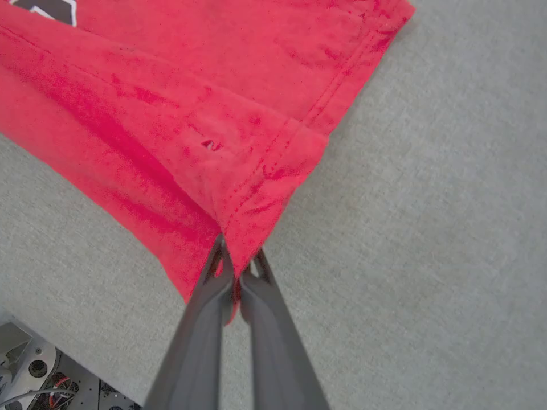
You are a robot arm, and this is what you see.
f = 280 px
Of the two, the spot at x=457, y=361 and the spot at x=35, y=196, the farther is the spot at x=457, y=361.
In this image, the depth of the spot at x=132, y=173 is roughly 158 mm.
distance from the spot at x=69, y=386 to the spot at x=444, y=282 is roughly 509 mm
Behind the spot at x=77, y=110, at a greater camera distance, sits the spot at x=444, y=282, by 36 mm.
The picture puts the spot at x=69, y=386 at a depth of 379 mm.
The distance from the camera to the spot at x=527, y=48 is 213 mm.
